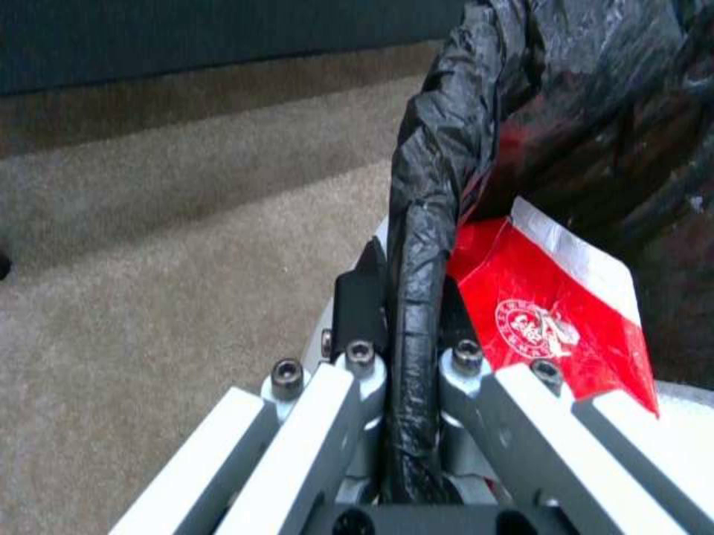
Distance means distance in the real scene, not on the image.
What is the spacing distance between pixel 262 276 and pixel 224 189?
0.11m

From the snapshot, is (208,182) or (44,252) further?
(208,182)

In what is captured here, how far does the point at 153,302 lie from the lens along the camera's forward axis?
41.8cm

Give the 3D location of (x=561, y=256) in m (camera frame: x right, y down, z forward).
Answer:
(0.123, -0.003, 0.220)

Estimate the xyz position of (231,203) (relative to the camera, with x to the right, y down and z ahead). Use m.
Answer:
(-0.169, -0.061, 0.492)

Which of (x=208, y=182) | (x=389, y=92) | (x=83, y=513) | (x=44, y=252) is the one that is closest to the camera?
(x=83, y=513)

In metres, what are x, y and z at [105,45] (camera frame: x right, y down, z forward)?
(-0.196, -0.127, 0.284)

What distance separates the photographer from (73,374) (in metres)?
0.37

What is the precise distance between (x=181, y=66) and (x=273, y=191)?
21.1cm

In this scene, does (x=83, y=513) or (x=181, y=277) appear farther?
(x=181, y=277)

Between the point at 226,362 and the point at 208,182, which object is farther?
the point at 208,182

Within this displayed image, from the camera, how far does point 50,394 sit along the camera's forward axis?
1.181 feet

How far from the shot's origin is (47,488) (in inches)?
13.15

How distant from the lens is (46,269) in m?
0.40

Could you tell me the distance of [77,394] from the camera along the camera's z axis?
0.37m

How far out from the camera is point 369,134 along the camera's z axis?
609 millimetres

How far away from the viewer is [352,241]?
51.9cm

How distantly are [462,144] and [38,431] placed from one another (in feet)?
1.42

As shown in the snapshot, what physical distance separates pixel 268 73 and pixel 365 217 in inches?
9.89

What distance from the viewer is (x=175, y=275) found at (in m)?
0.44

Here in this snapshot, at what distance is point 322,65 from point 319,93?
54 mm

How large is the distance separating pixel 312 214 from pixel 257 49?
0.665 ft

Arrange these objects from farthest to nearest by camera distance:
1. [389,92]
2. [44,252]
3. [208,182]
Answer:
1. [389,92]
2. [208,182]
3. [44,252]
